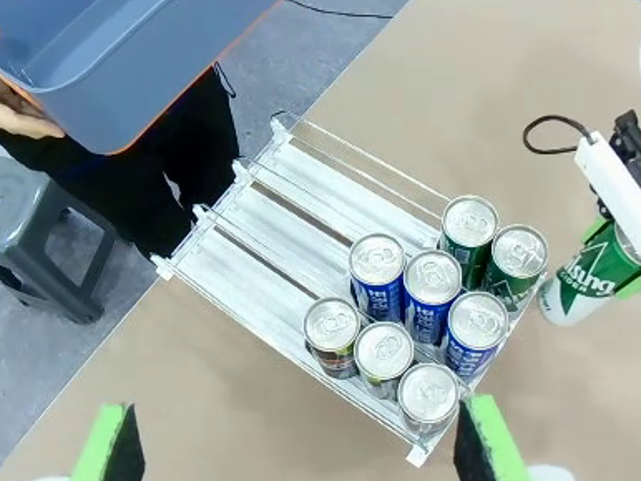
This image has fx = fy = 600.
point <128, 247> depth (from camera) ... 1.762 m
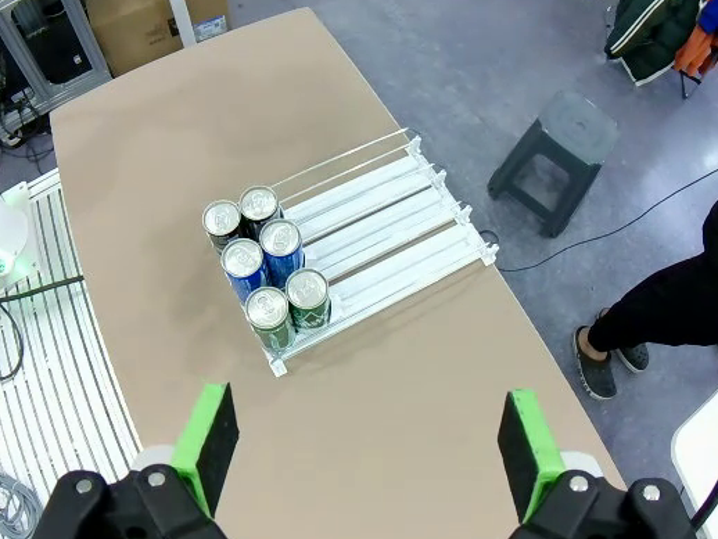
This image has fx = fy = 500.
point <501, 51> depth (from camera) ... 2.130 m
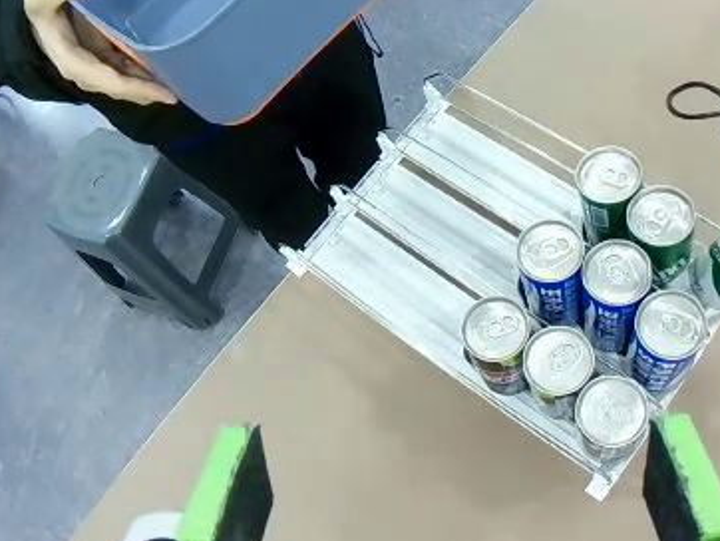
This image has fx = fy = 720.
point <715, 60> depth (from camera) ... 0.679 m
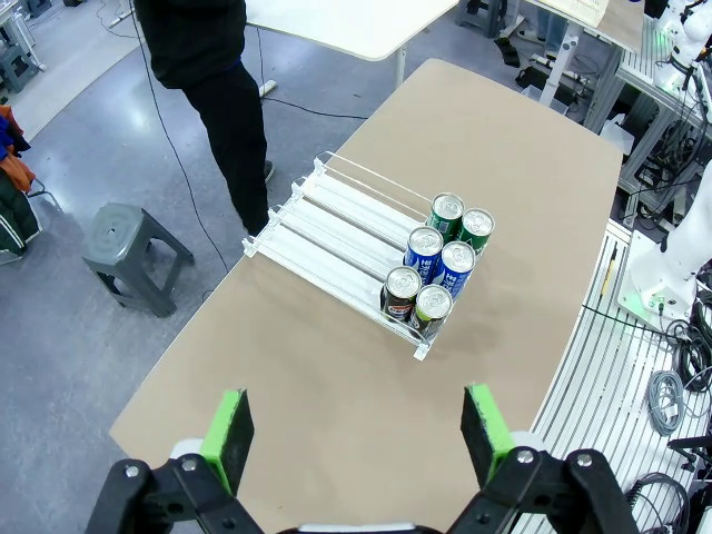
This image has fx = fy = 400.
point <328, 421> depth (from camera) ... 0.602 m
